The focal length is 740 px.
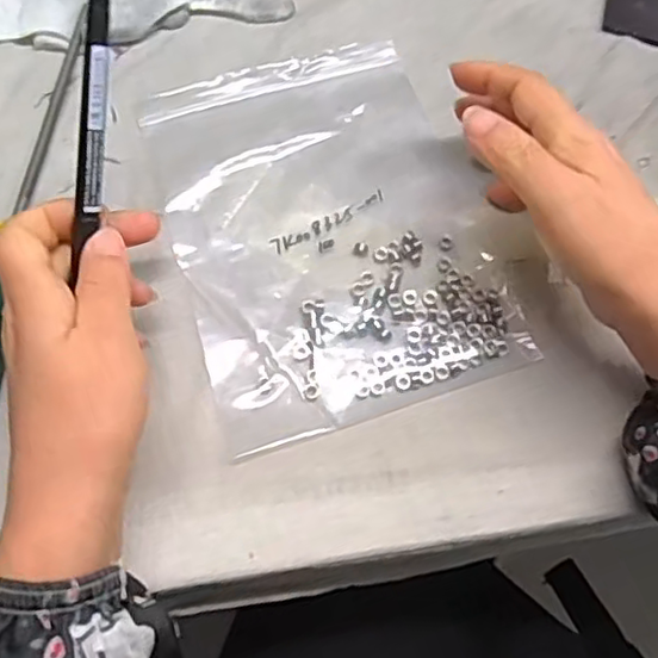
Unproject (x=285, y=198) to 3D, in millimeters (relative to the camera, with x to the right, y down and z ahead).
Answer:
(-23, -68, 379)

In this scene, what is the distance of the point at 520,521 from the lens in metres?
0.330

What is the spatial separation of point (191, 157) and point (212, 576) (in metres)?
0.203

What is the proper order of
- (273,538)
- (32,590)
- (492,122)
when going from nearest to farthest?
(32,590) → (492,122) → (273,538)

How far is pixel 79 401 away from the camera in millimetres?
255

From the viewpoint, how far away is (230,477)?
333mm

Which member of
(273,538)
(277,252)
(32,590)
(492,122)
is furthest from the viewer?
(277,252)

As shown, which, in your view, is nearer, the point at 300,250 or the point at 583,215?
the point at 583,215

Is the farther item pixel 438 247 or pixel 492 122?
pixel 438 247

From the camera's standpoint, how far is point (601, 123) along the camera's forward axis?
40.5 cm

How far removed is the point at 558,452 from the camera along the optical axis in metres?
0.339

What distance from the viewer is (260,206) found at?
1.237ft

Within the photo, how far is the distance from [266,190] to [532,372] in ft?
0.523

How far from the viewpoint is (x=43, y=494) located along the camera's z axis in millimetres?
257

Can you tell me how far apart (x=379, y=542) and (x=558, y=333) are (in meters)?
0.129

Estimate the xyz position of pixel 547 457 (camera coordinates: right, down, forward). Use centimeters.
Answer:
(9.7, 5.6, 33.8)

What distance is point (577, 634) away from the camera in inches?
20.29

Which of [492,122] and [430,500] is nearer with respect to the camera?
[492,122]

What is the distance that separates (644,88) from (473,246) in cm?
14.6

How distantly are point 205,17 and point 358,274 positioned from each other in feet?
0.606

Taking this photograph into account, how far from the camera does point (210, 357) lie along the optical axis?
347 mm

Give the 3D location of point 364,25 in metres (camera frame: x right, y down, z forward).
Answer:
(0.020, -0.176, 0.416)

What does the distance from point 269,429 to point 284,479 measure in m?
0.023
